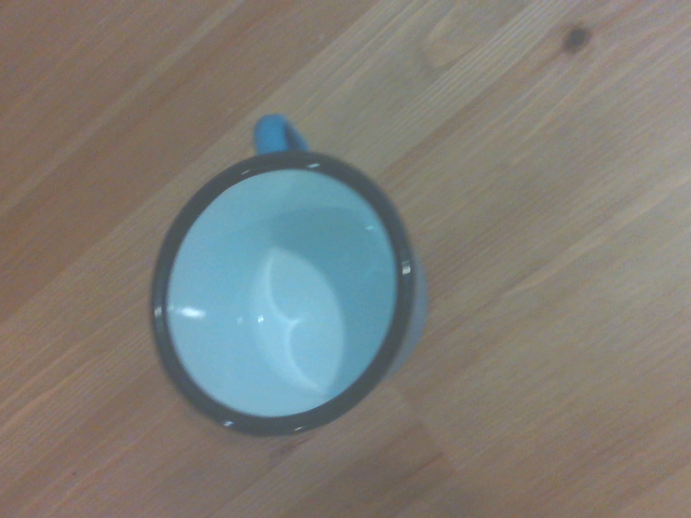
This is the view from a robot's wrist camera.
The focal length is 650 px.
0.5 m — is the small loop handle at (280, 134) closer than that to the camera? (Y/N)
Y
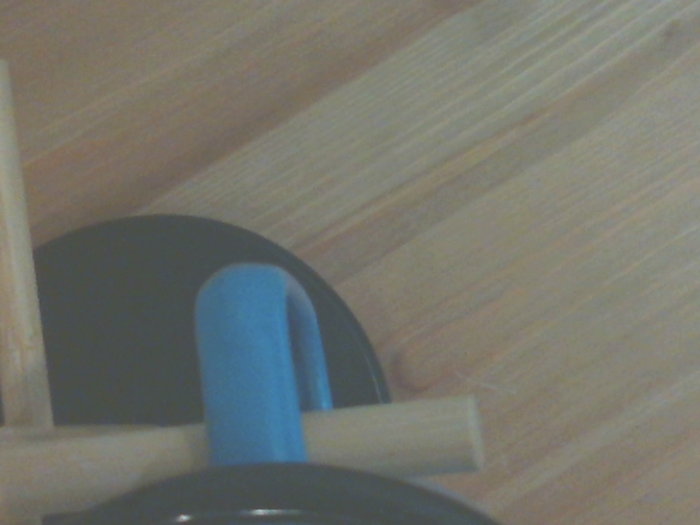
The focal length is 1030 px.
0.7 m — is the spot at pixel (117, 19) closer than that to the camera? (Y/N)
Y
